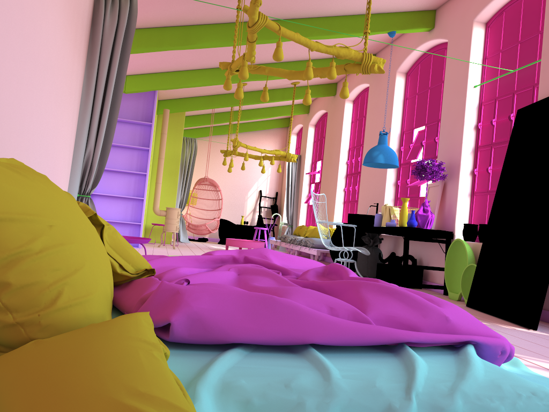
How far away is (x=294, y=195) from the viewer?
13372 millimetres

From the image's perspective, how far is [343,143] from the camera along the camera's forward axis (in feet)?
34.3

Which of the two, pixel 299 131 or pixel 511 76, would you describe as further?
pixel 299 131

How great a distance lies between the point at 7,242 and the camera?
126 centimetres

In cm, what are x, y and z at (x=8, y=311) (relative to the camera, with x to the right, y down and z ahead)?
(-71, 27, 126)

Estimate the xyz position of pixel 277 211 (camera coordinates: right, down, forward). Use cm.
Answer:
(9, -1, 1482)

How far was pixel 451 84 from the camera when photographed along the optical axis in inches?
257

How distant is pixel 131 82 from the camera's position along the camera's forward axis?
802cm

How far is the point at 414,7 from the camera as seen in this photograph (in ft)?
22.6

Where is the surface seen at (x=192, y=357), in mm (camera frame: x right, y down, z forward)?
(-256, 453, 1481)

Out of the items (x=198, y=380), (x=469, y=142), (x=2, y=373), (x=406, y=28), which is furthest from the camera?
(x=406, y=28)

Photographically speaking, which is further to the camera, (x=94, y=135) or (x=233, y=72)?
(x=233, y=72)

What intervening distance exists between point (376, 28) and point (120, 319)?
6.63 meters

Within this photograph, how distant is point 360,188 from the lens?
9145mm

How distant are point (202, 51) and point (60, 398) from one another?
7.08 m

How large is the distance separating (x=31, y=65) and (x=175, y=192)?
8479 millimetres

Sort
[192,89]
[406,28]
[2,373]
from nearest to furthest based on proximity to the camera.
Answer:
[2,373], [406,28], [192,89]

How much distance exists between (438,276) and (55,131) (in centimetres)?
498

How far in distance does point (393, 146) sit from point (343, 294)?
6.56 metres

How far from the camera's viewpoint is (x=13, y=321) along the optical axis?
1257 millimetres

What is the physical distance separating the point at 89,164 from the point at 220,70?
4.63 meters

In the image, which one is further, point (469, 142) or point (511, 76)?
point (469, 142)

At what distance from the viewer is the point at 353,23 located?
6.81 metres
